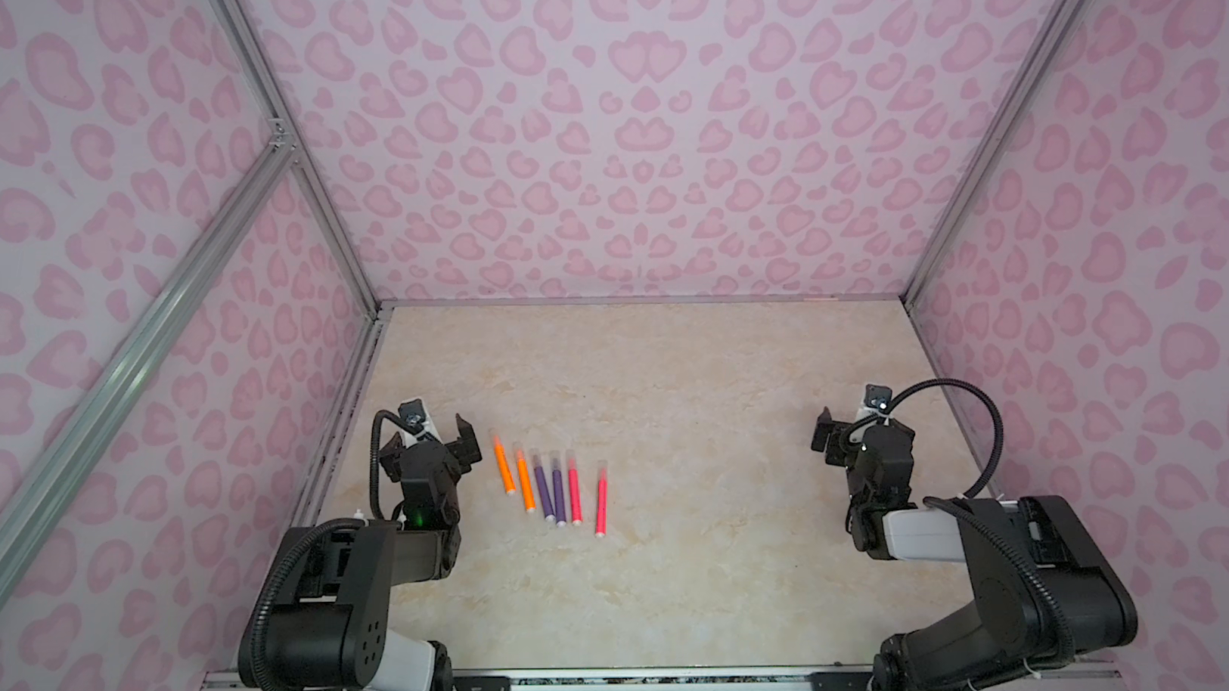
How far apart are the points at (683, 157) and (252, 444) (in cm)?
86.4
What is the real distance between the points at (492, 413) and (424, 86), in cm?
56.9
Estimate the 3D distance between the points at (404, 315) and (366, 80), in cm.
48.5
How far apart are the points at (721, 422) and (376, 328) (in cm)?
75.4
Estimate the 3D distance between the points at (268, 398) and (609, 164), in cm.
70.2
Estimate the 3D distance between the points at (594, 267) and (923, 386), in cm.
67.6
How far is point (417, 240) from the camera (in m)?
1.14
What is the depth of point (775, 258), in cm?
119.3
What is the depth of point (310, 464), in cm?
103.8
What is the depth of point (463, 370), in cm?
112.6
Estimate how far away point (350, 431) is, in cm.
104.6
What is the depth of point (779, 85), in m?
0.93
